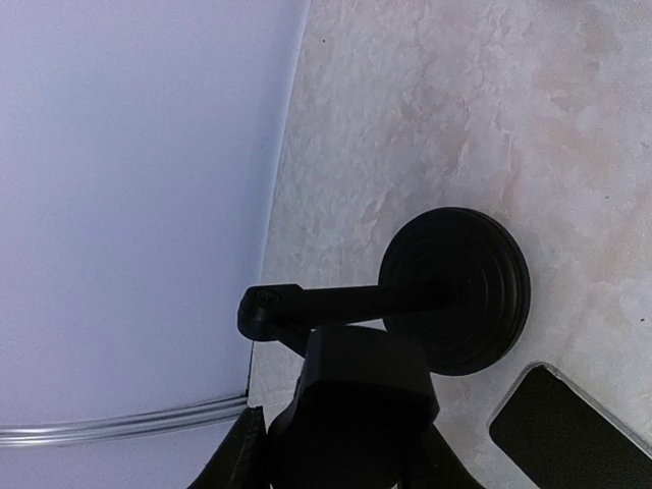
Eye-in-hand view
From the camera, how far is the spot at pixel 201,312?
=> 0.54 metres
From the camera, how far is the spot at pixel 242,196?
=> 0.50 metres
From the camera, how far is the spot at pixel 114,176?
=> 0.40 metres
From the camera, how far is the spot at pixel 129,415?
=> 0.54 metres
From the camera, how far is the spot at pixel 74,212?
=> 0.38 metres
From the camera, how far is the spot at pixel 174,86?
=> 0.39 metres
